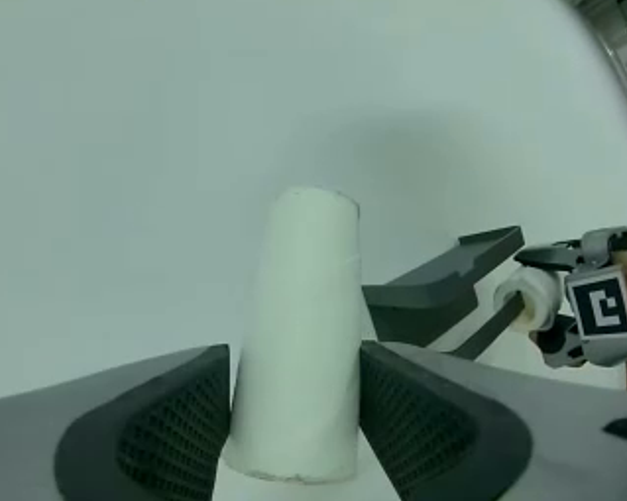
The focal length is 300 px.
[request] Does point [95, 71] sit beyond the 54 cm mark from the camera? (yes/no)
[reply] no
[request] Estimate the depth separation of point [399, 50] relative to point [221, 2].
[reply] 12.0 cm
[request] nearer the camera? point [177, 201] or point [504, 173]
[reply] point [177, 201]
